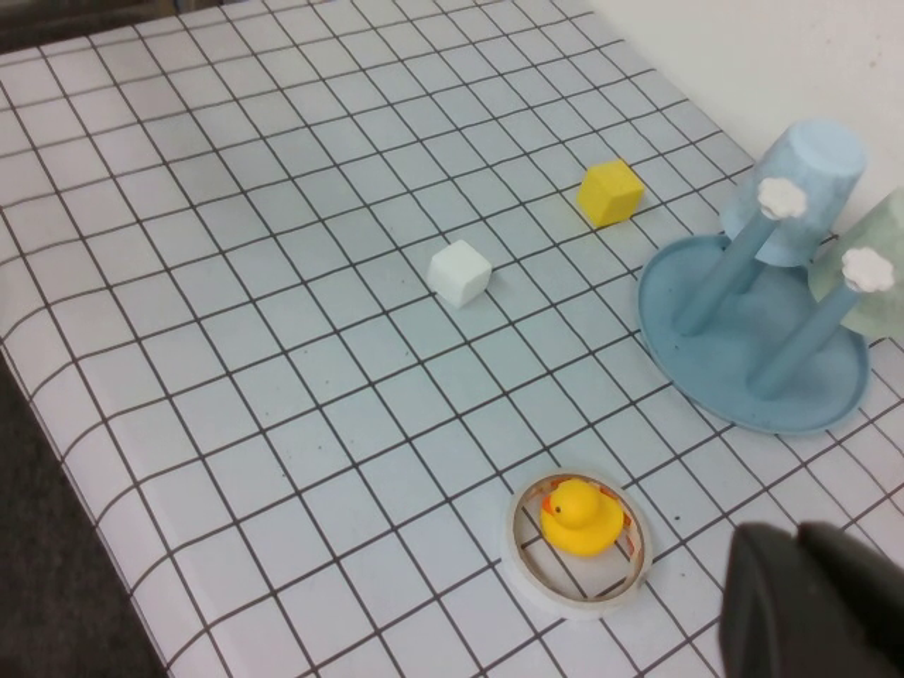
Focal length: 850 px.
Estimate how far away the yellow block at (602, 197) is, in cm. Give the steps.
Actual size ~ 4.8 cm
Opposite edges: (584, 212), (633, 173)
Apparent size = sqrt((633 - 584)**2 + (212 - 173)**2) = 63 px
Depth = focal length * actual size / apparent size = 850 * 4.8 / 63 = 64.8 cm
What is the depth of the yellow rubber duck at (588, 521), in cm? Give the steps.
Actual size ~ 4.8 cm
Opposite edges: (544, 499), (617, 536)
Apparent size = sqrt((617 - 544)**2 + (536 - 499)**2) = 82 px
Depth = focal length * actual size / apparent size = 850 * 4.8 / 82 = 49.8 cm
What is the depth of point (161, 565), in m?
0.47
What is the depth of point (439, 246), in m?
0.64
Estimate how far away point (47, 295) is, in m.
0.55
